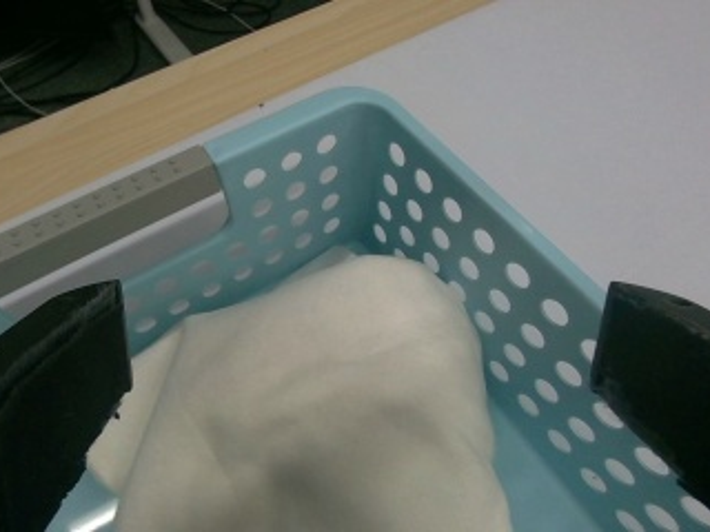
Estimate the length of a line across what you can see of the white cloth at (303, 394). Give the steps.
Real span ≈ 12.5 cm
Endpoints: (143, 394), (484, 394)
Span in the image = 484 − 143 = 341 px
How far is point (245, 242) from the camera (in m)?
0.191
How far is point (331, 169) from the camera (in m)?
0.188
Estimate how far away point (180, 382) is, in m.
0.169
